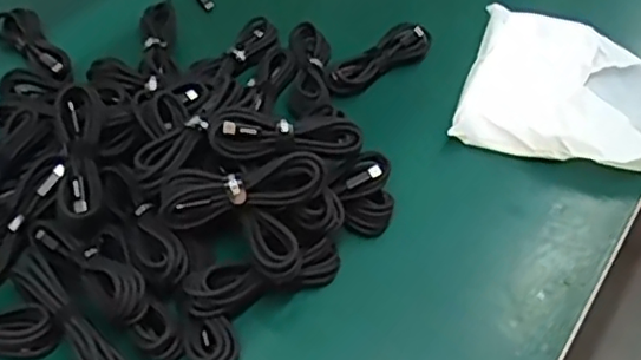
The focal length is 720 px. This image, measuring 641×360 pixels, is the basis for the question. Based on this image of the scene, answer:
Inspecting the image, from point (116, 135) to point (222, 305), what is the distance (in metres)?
0.16

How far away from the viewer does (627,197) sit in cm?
57.7

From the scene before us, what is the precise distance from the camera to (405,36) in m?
0.65

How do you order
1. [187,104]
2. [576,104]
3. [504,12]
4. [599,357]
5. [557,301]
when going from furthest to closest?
[599,357] → [504,12] → [576,104] → [187,104] → [557,301]

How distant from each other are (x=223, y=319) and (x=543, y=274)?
0.23 metres

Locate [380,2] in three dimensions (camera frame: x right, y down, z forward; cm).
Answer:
(6.0, -17.5, 71.6)

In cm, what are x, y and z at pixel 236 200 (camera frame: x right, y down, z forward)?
(-5.5, 1.3, 46.8)

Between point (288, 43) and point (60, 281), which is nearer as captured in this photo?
point (60, 281)

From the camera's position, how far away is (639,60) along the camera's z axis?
661 millimetres

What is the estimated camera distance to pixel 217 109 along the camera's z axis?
1.683 ft

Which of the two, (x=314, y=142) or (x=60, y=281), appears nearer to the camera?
(x=60, y=281)

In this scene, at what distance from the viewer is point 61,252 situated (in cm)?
47.1

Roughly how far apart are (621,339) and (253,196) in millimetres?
1188

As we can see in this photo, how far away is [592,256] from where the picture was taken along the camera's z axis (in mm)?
522

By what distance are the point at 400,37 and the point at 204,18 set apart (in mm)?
189

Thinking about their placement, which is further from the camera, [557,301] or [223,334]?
[557,301]

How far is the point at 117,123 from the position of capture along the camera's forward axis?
53.3cm

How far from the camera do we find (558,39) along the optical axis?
2.196 feet

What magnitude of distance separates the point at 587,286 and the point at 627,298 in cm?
105.3

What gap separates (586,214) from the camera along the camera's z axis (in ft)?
1.80

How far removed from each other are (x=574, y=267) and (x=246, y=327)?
23.9 cm

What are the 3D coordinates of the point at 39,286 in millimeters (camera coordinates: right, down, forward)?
(-177, 67, 446)

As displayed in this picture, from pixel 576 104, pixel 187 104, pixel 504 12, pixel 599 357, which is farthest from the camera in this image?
pixel 599 357
